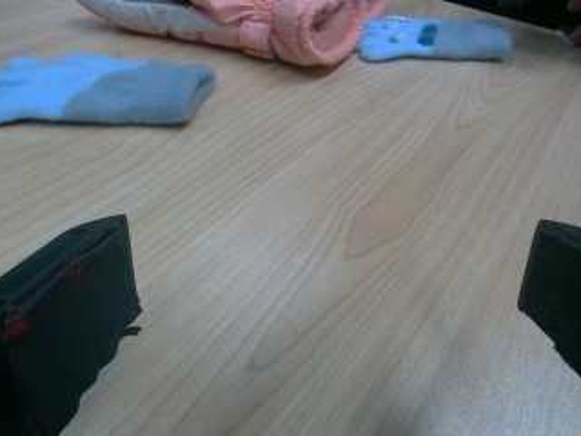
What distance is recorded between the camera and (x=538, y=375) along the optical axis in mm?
129

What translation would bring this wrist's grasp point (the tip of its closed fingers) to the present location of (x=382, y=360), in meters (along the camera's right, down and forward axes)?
(0.020, 0.039, 0.015)

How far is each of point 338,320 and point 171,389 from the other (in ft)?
0.192

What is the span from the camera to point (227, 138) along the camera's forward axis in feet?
0.695

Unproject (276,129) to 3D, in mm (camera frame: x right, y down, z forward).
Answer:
(-8, -49, 222)

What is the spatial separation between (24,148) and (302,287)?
0.515 feet

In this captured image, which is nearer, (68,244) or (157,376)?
(68,244)

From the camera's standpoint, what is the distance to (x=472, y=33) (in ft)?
0.996

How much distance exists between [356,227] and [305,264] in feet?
0.102

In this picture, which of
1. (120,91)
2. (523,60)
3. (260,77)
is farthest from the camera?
(523,60)

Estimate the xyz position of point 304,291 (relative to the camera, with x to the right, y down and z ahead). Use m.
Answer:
(0.005, 0.027, 0.146)

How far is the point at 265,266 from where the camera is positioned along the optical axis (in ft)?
0.502

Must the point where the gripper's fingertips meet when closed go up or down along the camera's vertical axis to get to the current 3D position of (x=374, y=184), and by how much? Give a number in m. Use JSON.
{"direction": "up", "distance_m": 0.024}

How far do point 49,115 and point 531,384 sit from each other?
0.800 feet

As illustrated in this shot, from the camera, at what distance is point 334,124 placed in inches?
9.05

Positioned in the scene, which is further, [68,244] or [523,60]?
[523,60]

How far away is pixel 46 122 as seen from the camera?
211 millimetres

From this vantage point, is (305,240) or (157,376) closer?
(157,376)

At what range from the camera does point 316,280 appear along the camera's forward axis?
0.150 m

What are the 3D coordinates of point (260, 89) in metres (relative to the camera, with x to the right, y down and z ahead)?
(-0.019, -0.082, 0.253)

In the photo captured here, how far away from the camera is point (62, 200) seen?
0.558 feet

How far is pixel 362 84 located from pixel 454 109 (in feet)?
0.206

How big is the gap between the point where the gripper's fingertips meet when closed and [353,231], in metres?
0.058

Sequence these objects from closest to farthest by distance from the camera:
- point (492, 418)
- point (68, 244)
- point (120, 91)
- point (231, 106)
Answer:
point (68, 244) < point (492, 418) < point (120, 91) < point (231, 106)

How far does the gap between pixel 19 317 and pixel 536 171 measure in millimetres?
234

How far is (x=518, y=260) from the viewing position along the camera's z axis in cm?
16.4

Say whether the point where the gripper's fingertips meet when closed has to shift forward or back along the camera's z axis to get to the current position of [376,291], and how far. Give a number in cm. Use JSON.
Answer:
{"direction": "forward", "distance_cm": 3.5}
